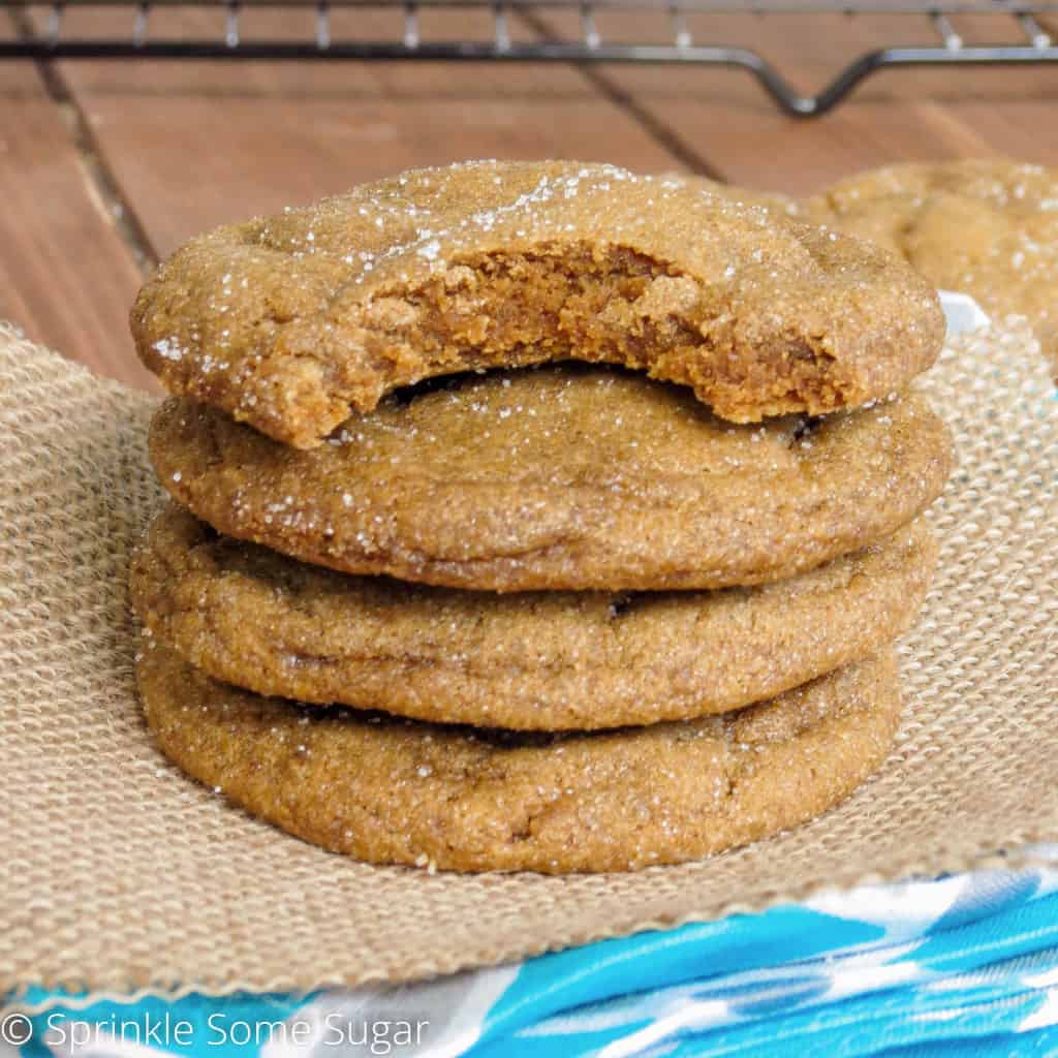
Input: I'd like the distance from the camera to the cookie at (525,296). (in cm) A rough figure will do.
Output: 24 cm.
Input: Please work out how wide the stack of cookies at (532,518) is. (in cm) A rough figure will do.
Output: 8 cm.
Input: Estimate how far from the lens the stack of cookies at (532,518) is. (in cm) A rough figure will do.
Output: 23 cm.
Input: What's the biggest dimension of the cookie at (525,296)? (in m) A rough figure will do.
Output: 0.08 m.
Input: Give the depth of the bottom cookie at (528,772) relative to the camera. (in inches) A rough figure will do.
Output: 9 in.
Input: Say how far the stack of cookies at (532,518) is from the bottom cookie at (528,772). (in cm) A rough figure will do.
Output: 3 cm.
